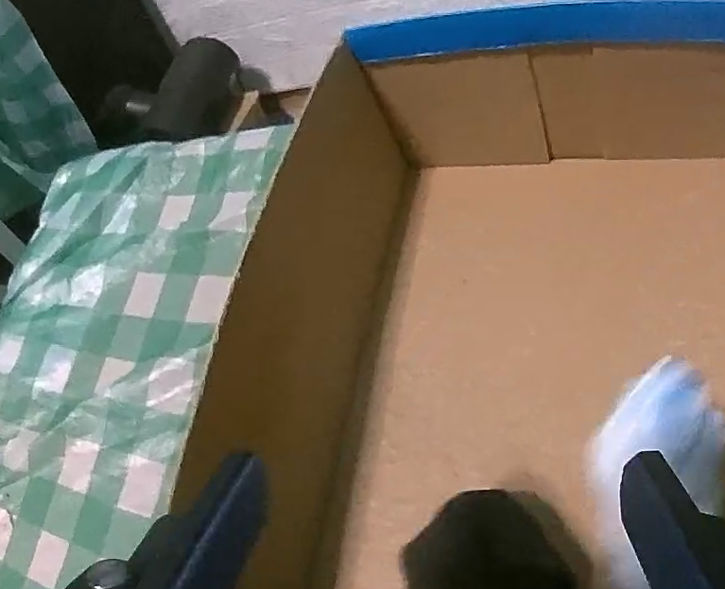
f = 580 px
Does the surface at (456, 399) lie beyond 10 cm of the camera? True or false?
True.

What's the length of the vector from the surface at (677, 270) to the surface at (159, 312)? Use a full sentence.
Between the surface at (677, 270) and the surface at (159, 312), the distance is 33 cm.

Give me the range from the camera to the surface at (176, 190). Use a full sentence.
The surface at (176, 190) has a depth from the camera of 44 cm.

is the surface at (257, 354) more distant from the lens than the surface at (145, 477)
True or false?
False.

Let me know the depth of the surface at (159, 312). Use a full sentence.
The range from the camera to the surface at (159, 312) is 39 cm.

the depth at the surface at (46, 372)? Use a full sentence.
In camera coordinates, the surface at (46, 372) has a depth of 39 cm.

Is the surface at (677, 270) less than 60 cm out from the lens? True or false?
True.

